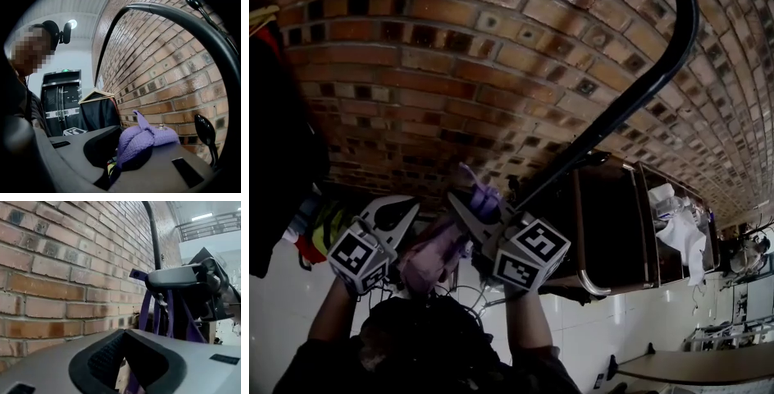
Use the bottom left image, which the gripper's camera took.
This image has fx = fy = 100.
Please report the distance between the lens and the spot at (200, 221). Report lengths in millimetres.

around 2442 millimetres

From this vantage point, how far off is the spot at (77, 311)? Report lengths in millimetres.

around 326 millimetres

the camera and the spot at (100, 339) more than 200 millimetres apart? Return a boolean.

false

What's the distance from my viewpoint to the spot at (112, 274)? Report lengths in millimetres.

around 445 millimetres

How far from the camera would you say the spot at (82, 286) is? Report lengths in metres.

around 0.338 metres

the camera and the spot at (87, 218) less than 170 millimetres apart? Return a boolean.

false

